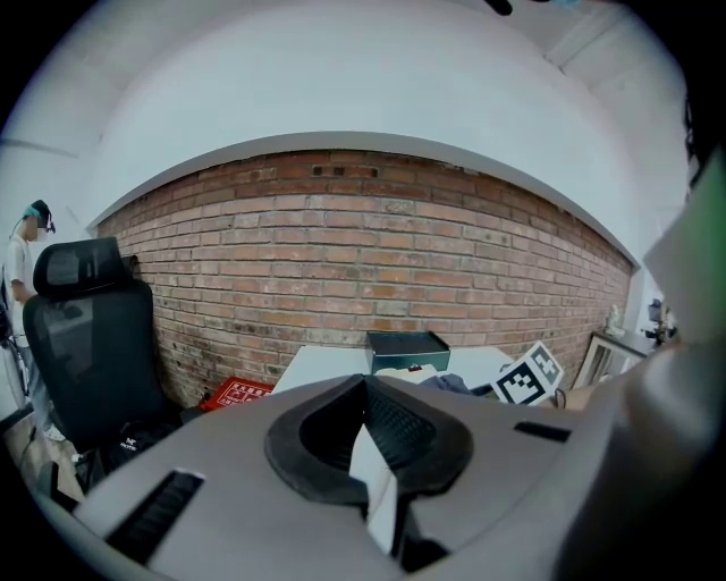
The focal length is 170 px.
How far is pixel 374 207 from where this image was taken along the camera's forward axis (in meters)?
0.537

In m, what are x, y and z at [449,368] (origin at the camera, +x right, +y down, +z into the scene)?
(0.285, 0.254, 0.498)

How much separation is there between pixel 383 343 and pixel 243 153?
809mm

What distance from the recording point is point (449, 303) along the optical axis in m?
0.594

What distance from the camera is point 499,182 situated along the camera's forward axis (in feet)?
1.675

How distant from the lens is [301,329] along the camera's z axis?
606mm

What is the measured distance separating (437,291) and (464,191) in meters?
0.388

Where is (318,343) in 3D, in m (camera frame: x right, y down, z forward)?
(-0.167, 0.197, 0.615)

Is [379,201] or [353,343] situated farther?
[353,343]

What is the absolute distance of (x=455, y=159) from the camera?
1.443 ft

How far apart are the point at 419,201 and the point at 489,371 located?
0.627 meters

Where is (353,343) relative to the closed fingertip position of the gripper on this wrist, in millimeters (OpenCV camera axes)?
(-43, 140, 506)

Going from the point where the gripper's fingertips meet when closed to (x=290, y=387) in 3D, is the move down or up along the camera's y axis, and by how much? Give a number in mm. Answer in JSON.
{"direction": "down", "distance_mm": 195}

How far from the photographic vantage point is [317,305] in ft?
1.940

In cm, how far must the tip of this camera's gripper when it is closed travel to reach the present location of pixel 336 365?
44.5

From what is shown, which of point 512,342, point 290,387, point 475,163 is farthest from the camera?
point 512,342

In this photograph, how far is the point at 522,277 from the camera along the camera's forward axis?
57.9 cm

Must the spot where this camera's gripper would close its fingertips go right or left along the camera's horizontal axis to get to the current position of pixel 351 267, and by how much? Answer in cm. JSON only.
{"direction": "left", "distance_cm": 4.7}

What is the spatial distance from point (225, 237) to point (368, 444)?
796mm

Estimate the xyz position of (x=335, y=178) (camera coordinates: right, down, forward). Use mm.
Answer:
(-94, -383, 518)

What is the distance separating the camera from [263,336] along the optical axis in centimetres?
61.1

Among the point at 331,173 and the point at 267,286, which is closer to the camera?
the point at 331,173

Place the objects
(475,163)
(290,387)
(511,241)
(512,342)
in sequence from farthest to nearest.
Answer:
(512,342) > (511,241) > (475,163) > (290,387)

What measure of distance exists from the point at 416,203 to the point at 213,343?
3.360 ft

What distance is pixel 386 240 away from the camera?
1.824 ft

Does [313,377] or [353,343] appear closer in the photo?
[313,377]

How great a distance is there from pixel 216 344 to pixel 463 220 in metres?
1.149
